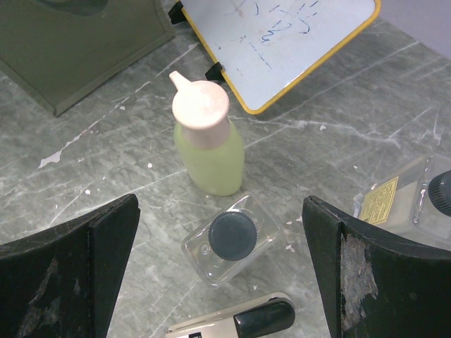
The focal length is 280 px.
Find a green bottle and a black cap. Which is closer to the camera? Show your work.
Green bottle: pixel (208, 142), depth: about 25.0 cm
Black cap: pixel (232, 234), depth: about 19.7 cm
Compare the depths: 19.7 < 25.0
Closer: black cap
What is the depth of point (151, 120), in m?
0.434
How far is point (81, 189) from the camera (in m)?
0.396
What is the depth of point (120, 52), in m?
0.451
